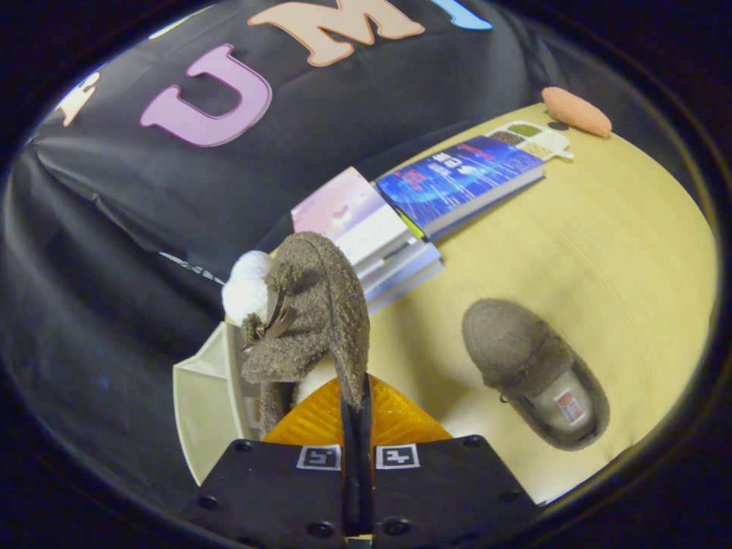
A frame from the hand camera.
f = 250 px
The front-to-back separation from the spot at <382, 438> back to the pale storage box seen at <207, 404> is 22.0 cm.
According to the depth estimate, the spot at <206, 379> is 32.9 cm from the camera.
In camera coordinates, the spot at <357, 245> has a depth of 32.0 cm.
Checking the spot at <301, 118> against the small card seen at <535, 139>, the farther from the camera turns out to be the spot at <301, 118>.
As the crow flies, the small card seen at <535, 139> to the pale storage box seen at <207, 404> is 83.6 cm.
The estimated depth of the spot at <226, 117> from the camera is 43.1 cm.
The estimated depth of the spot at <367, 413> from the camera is 9.4 cm.
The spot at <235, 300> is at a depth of 43.2 cm.
